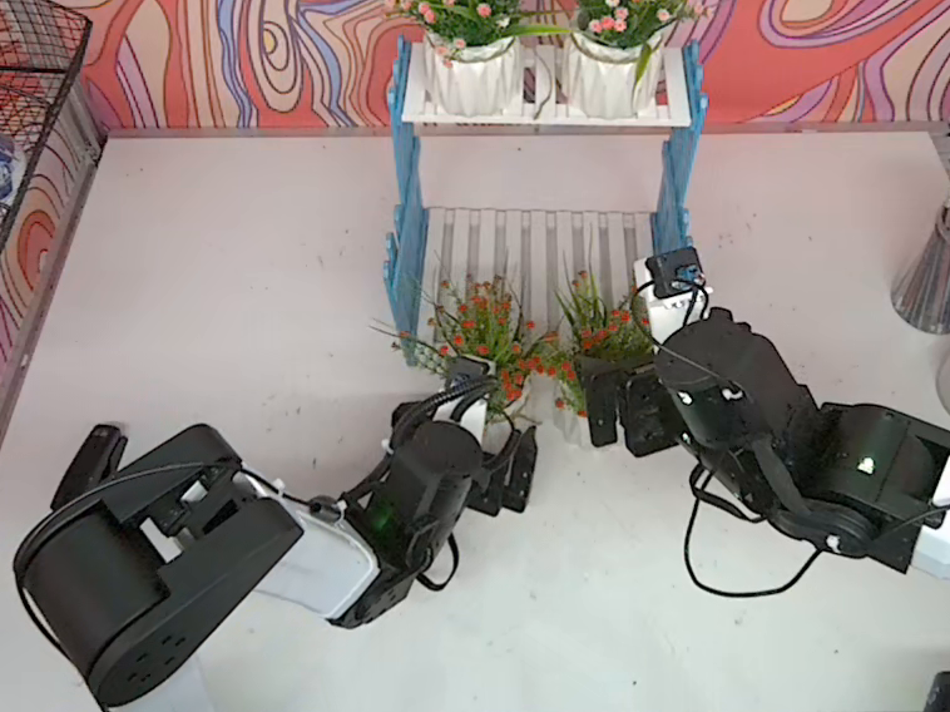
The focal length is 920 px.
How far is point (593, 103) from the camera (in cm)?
84.4
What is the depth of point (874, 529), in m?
0.51
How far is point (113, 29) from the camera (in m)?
1.14
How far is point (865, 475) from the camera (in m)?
0.51
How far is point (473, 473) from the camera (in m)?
0.72
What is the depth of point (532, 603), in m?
0.85
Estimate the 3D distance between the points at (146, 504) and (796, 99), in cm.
100.9
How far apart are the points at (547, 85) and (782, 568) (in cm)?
49.5
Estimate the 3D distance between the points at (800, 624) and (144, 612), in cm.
61.6
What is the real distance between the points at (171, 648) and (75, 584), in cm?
5.9
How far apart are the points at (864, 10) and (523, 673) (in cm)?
85.2
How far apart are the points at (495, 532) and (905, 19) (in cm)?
79.6
